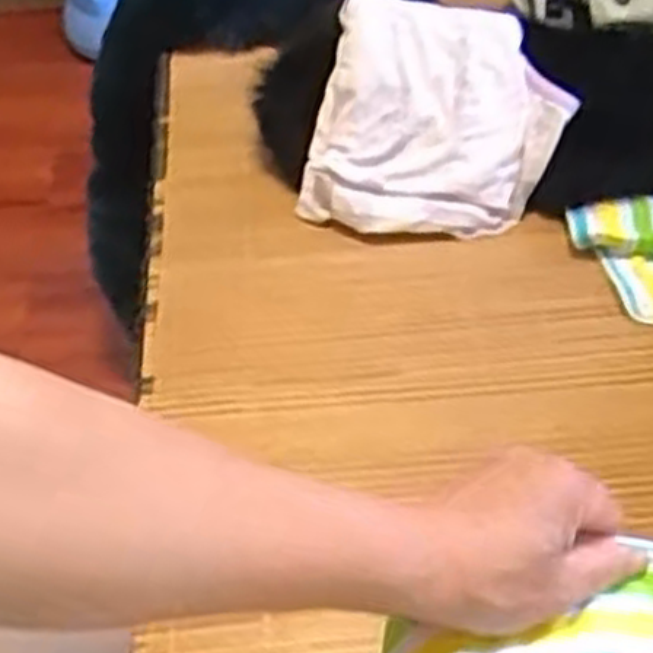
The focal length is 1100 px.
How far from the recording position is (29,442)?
34.4cm

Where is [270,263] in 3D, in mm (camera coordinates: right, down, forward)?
(-40, -45, 783)

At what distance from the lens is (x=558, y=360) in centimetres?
71.6

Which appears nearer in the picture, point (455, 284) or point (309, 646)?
point (309, 646)

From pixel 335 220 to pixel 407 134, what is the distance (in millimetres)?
81

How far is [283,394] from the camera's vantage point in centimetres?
71.0

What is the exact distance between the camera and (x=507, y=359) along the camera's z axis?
71.9 cm

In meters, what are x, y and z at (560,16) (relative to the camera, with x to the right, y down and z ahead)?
(0.191, -0.252, 0.879)

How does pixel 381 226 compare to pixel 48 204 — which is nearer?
pixel 381 226

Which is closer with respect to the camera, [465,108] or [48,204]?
[465,108]

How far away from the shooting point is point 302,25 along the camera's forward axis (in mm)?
910

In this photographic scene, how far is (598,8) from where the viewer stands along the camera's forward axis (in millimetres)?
843

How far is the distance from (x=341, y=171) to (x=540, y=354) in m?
0.197

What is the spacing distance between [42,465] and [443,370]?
0.401 meters

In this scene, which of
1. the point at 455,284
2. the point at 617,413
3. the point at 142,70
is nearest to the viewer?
the point at 617,413

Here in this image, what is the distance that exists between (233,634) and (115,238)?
2.005 ft

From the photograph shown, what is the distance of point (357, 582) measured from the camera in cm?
42.5

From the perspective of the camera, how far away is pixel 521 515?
18.14 inches

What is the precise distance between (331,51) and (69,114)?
896 mm

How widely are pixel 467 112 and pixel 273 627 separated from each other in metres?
0.389

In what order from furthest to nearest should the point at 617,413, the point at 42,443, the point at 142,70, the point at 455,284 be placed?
the point at 142,70, the point at 455,284, the point at 617,413, the point at 42,443

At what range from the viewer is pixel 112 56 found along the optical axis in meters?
1.061

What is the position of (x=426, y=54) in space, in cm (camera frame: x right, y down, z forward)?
(7.2, -19.7, 78.8)
